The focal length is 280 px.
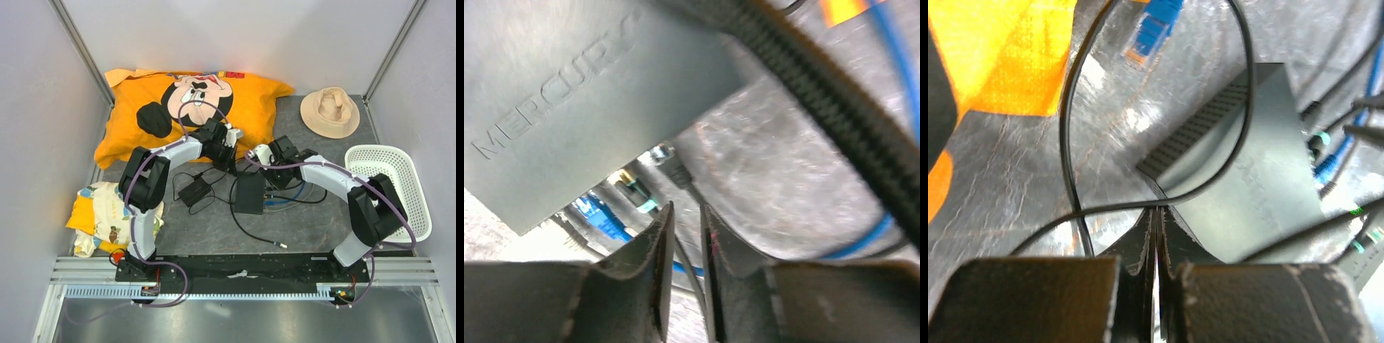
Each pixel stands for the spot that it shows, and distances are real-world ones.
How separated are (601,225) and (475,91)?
97 millimetres

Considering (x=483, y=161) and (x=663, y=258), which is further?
(x=483, y=161)

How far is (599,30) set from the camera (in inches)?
4.93

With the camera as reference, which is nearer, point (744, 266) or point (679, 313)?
point (744, 266)

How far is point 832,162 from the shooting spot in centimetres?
18.2

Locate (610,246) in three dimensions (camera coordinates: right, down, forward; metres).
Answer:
(-0.059, 0.055, 0.204)

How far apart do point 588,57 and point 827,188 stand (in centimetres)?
16.7

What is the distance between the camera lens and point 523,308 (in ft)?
0.100

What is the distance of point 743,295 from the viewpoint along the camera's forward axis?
5.2cm

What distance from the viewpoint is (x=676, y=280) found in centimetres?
21.8

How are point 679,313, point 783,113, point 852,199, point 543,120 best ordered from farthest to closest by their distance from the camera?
point 679,313
point 852,199
point 783,113
point 543,120

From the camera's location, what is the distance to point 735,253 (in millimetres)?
84

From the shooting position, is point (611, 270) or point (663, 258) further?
point (663, 258)

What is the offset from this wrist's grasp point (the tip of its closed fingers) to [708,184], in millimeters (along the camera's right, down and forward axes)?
(14, -13, 37)

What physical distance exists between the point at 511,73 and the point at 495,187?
6.4cm

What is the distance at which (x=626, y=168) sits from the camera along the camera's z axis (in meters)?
0.167

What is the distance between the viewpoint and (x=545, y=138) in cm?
14.5

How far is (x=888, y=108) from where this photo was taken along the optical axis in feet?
0.551

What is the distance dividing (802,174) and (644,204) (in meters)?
0.106

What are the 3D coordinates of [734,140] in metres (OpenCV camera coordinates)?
(0.027, -0.020, 0.174)

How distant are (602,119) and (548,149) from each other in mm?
34

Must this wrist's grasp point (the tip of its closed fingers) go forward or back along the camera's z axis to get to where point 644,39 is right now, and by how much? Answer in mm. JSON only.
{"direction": "back", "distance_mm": 21}

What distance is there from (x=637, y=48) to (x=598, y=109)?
0.035m

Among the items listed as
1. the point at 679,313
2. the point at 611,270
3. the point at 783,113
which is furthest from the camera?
the point at 679,313

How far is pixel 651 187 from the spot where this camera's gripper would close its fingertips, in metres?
0.045

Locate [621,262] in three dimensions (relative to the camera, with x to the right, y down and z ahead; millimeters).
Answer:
(-19, 25, 76)

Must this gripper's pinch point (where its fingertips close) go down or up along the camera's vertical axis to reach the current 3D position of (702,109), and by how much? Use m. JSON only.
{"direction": "up", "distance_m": 0.053}
